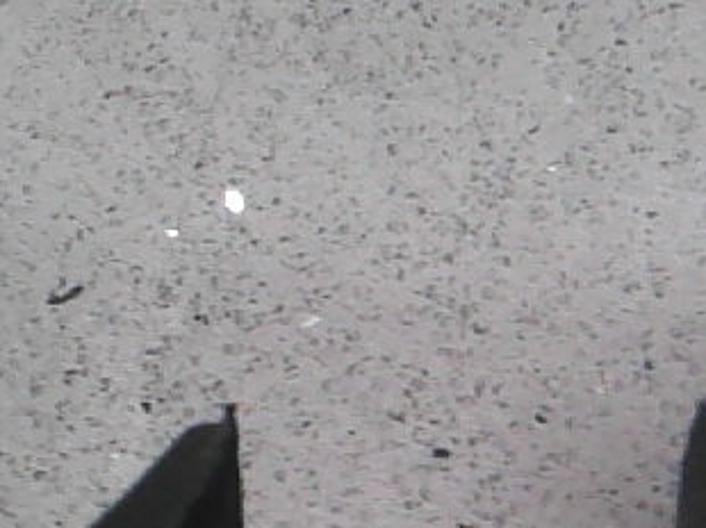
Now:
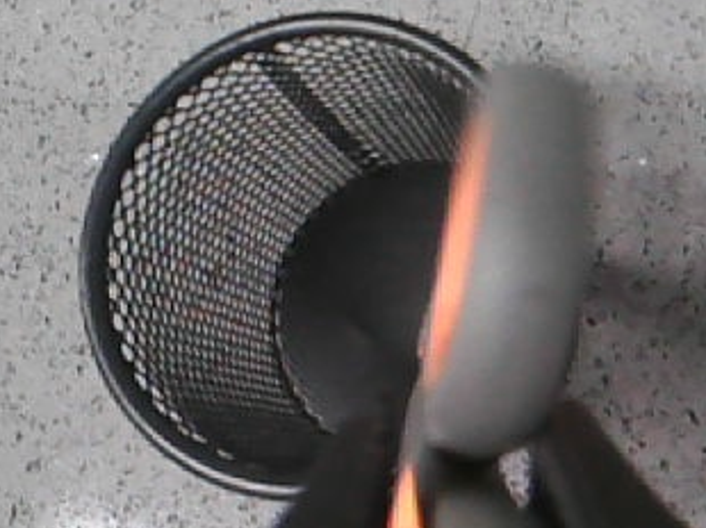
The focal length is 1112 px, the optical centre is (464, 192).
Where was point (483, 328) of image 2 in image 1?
out of view
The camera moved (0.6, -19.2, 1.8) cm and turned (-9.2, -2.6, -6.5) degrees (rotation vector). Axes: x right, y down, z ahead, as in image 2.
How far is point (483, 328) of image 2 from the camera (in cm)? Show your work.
Same point in image 1: out of view, so can't triangulate
Estimated depth: about 8.1 cm
